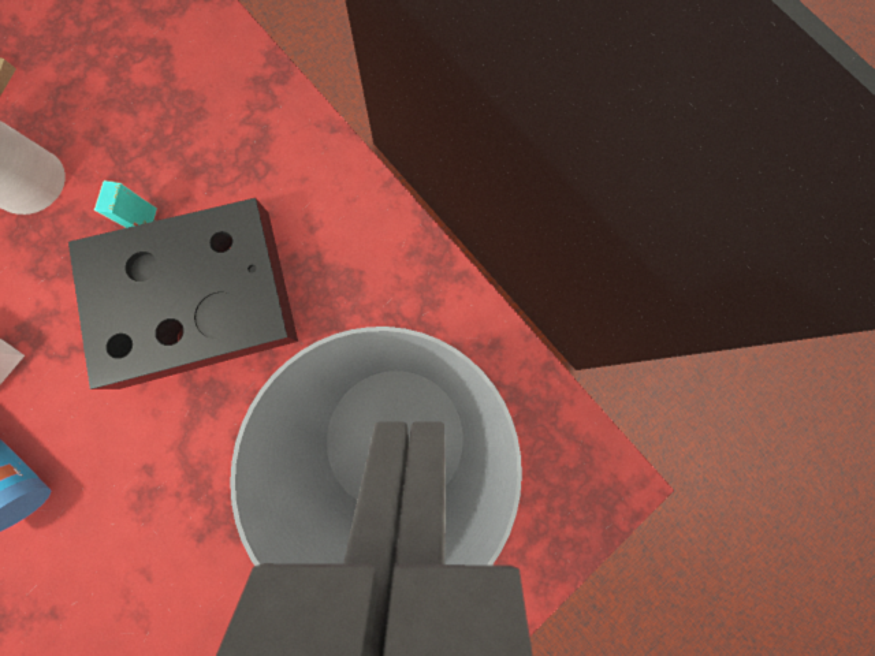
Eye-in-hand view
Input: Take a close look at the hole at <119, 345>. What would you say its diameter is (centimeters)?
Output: Approx. 3cm
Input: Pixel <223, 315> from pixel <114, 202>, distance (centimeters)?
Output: Approx. 17cm
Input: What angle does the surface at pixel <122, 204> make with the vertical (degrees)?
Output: Approx. 1 degree
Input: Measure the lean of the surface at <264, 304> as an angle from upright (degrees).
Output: Approx. 90 degrees
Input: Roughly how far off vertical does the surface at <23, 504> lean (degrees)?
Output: Approx. 0 degrees
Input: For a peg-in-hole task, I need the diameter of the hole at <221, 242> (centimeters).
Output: Approx. 3cm
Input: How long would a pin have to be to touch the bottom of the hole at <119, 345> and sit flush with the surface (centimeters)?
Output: Approx. 2cm
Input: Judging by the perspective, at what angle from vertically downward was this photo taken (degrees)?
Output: Approx. 9 degrees
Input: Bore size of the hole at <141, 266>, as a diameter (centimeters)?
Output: Approx. 4cm
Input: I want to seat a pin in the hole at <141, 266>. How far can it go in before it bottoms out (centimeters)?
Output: Approx. 1cm
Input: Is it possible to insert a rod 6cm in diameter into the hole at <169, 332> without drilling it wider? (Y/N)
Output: N
